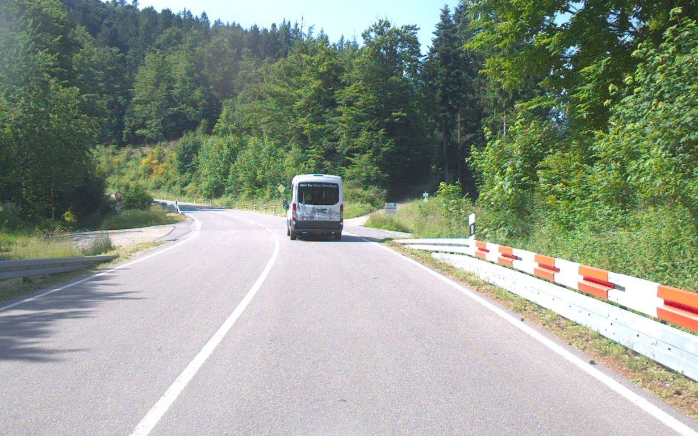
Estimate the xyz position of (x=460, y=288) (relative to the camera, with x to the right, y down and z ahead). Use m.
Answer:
(1.97, 1.19, 12.78)

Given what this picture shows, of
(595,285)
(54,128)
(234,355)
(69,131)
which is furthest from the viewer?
(69,131)

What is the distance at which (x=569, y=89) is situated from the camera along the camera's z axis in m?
20.7

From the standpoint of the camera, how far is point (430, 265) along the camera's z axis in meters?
17.3

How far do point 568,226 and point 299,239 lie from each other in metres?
14.4

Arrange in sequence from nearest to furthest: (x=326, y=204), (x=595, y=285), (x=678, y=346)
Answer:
(x=678, y=346) → (x=595, y=285) → (x=326, y=204)

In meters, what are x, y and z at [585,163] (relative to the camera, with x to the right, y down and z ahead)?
(5.38, -1.19, 16.35)

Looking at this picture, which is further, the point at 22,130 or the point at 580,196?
the point at 22,130

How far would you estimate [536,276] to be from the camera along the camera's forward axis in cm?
1105

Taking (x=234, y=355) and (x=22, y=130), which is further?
(x=22, y=130)

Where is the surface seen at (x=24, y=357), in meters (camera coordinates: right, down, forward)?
(-3.29, 1.35, 7.37)

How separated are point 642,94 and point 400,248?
10.2 m

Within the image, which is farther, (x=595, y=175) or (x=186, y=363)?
(x=595, y=175)

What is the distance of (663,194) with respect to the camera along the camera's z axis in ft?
38.9

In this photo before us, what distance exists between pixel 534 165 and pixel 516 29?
12.1 ft

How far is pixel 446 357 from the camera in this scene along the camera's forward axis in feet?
23.5

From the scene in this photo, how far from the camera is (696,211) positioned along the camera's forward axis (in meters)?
10.3

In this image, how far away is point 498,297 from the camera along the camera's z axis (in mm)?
11513

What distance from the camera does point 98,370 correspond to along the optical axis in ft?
21.6

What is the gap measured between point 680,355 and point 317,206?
20.9 m

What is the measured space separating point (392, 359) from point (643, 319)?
2604 millimetres

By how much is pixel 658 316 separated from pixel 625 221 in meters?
4.72

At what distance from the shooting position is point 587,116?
1697 centimetres
